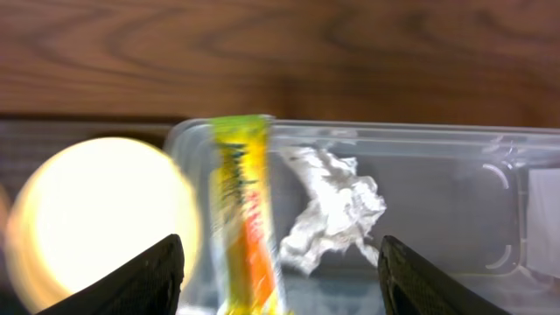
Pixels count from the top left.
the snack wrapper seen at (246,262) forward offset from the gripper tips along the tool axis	6.0 centimetres
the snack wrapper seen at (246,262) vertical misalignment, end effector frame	Down by 6.0 centimetres
